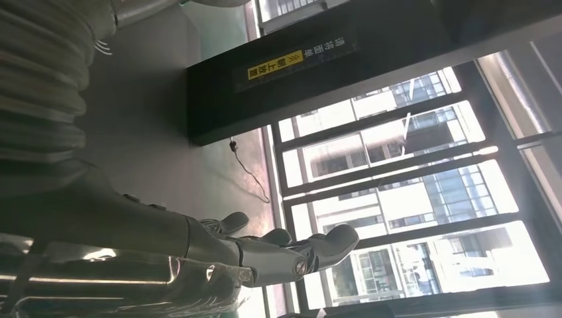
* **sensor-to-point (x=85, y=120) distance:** 28.4 centimetres.
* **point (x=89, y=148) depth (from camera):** 28.3 centimetres.
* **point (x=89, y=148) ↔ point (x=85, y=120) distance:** 2.9 centimetres.
